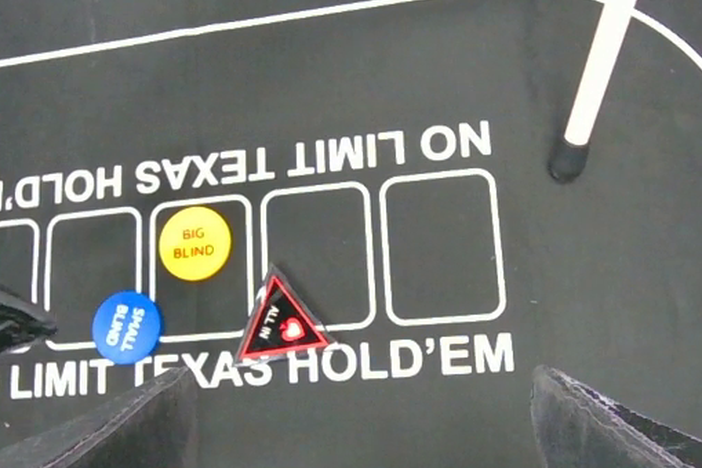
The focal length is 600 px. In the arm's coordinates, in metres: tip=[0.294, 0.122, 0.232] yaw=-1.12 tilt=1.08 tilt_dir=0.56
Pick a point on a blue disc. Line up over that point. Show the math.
Blue disc: pixel (128, 322)
Going straight down, the gripper lands at: (434, 443)
Error right in the picture ≈ -0.196 m
Error up in the picture ≈ 0.079 m
Picture right, in the arm's axes = (cos(yaw), sin(yaw)) = (cos(-1.12), sin(-1.12)) = (0.436, -0.900)
Picture up, in the arm's axes = (-sin(yaw), cos(yaw)) = (0.900, 0.436)
Move = error right × picture right + error up × picture up = -0.196 × (0.436, -0.900) + 0.079 × (0.900, 0.436) = (-0.014, 0.211) m
New position = tip + move = (0.294, 0.122) + (-0.014, 0.211) = (0.280, 0.333) m
Distance to move = √((-0.014)² + 0.211²) = 0.211 m
Lined up already (within 0.02 m)? 0.211 ≥ 0.02, so no
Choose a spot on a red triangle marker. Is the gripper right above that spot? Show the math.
Red triangle marker: pixel (283, 332)
Going straight down, the gripper lands at: (434, 443)
Error right in the picture ≈ -0.089 m
Error up in the picture ≈ 0.069 m
Picture right, in the arm's axes = (cos(yaw), sin(yaw)) = (cos(-1.12), sin(-1.12)) = (0.436, -0.900)
Picture up, in the arm's axes = (-sin(yaw), cos(yaw)) = (0.900, 0.436)
Move = error right × picture right + error up × picture up = -0.089 × (0.436, -0.900) + 0.069 × (0.900, 0.436) = (0.023, 0.110) m
New position = tip + move = (0.294, 0.122) + (0.023, 0.110) = (0.317, 0.232) m
Distance to move = √(0.023² + 0.110²) = 0.112 m
Lined up (within 0.02 m)? 0.112 ≥ 0.02, so no
